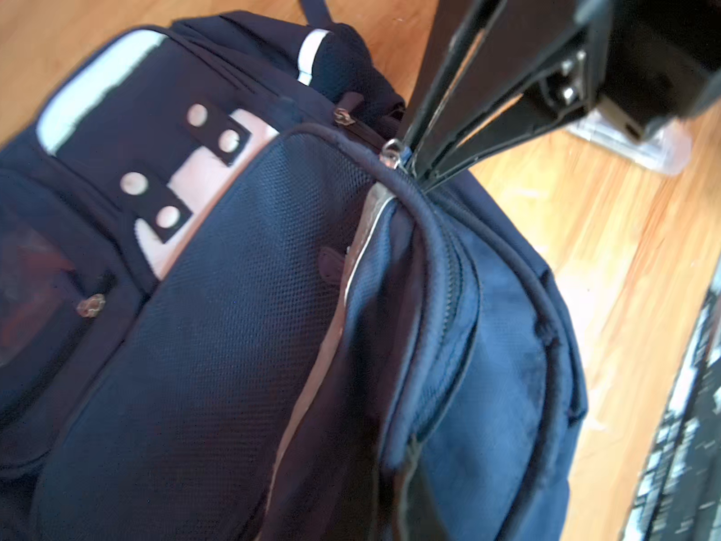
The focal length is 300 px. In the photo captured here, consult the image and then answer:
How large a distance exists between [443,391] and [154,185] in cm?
21.4

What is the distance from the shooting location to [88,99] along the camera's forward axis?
0.229m

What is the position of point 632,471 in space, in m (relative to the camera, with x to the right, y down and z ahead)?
(0.215, 0.148, 0.227)

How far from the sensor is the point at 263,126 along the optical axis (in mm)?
193

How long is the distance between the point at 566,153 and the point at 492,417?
290mm

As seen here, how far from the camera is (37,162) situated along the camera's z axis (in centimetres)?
22.6

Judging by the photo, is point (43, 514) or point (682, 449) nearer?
point (43, 514)

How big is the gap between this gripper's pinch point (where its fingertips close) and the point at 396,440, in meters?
0.024

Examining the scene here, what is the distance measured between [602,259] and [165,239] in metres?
0.345

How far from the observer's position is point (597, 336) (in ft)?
0.808

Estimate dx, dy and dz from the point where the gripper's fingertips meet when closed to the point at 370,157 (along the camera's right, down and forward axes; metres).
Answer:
(-0.002, -0.088, 0.017)

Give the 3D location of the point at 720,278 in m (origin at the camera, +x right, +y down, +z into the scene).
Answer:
(0.331, 0.007, 0.253)

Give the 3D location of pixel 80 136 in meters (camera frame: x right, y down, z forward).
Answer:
(-0.194, -0.088, 0.224)

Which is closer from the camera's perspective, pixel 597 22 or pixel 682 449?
pixel 597 22

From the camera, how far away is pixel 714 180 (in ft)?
0.887

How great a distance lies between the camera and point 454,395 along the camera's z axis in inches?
3.33

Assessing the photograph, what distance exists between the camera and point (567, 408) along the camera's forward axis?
0.090 m

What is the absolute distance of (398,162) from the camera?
0.115 meters

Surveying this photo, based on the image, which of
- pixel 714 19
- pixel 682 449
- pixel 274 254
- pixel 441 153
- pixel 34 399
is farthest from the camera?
pixel 682 449

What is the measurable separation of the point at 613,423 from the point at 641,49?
0.263 m

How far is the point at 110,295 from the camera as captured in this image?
199 mm

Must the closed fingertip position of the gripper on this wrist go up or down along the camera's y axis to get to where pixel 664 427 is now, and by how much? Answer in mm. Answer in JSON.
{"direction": "down", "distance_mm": 72}

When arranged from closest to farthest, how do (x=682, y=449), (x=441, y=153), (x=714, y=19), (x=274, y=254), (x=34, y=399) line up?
(x=714, y=19) → (x=441, y=153) → (x=274, y=254) → (x=34, y=399) → (x=682, y=449)

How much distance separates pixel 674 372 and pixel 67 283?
45.7cm

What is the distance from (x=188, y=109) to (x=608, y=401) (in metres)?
0.381

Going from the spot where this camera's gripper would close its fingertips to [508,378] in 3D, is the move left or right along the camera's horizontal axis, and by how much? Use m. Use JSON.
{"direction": "right", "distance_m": 0.039}

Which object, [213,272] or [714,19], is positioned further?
[213,272]
